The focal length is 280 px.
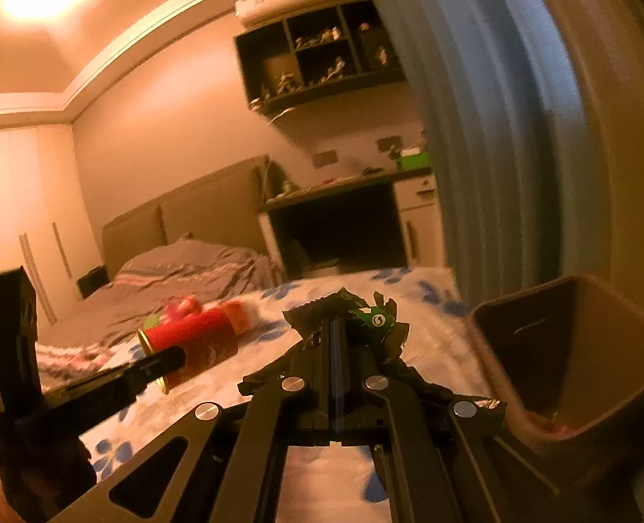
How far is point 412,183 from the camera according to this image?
50.83 inches

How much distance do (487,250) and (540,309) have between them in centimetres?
55.8

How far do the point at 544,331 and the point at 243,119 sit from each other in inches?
82.15

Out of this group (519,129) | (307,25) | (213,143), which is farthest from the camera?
(213,143)

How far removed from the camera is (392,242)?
1.626 m

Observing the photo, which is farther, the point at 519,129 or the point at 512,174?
the point at 512,174

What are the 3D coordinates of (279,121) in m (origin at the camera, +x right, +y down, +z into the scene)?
(-0.306, -0.994, 1.793)

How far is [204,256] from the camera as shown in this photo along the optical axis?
1.643 meters

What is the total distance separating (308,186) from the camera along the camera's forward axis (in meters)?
1.939

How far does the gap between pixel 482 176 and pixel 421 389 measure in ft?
2.764

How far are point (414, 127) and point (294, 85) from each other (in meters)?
0.868

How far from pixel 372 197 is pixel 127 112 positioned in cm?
235.7

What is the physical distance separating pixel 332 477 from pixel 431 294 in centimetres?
33.7

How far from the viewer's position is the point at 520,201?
0.540 meters

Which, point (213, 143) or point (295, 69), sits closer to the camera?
point (295, 69)

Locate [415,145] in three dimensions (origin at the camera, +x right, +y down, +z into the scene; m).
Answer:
(0.581, -0.727, 1.581)

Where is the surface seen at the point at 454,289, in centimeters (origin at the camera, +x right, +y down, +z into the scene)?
(24.9, 5.3, 48.4)

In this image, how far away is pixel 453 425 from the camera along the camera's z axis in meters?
0.059

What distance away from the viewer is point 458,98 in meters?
0.688

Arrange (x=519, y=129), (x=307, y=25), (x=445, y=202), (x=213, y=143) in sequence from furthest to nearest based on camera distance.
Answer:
1. (x=213, y=143)
2. (x=307, y=25)
3. (x=445, y=202)
4. (x=519, y=129)

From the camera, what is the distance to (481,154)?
681 millimetres

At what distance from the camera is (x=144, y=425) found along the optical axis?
0.249 meters
